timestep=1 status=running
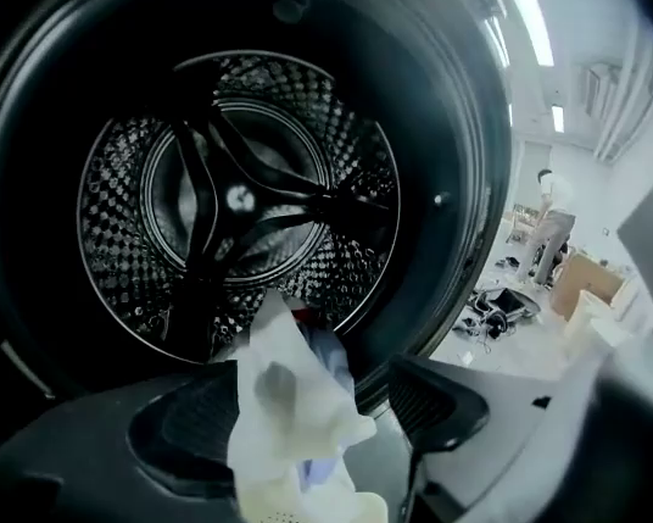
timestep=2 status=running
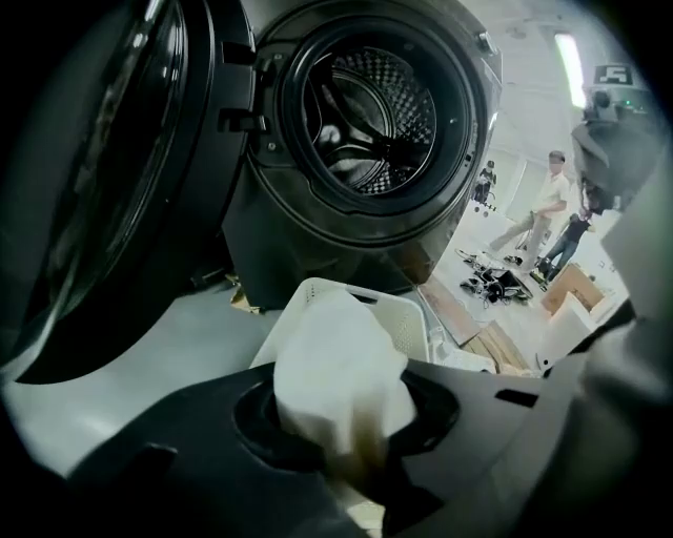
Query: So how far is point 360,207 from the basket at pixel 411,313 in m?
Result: about 0.233 m
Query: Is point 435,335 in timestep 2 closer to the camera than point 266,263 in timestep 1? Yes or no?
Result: yes
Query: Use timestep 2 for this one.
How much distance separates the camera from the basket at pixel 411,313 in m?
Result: about 0.299 m
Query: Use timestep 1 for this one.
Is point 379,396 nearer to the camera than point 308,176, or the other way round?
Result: point 379,396
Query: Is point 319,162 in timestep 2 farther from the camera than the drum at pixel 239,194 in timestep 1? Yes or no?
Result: no
